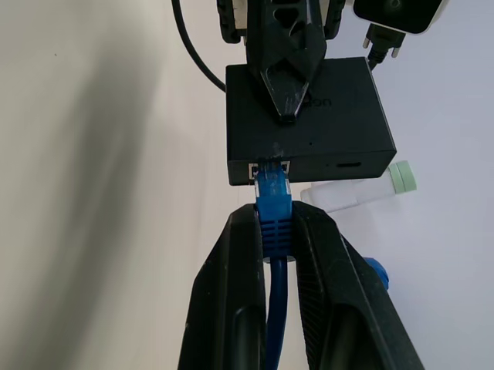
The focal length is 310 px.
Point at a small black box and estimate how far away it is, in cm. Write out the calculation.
Location: (338, 140)
Edge pixels: (227, 126), (384, 116)
Apparent size = √((384 − 227)² + (126 − 116)²) = 157 px
Actual size ≈ 5.4 cm
Depth = focal length × actual size ÷ apparent size = 310 × 5.4 ÷ 157 = 10.7 cm
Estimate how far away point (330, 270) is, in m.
0.064
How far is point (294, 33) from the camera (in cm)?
11.0
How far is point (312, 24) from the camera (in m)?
0.111
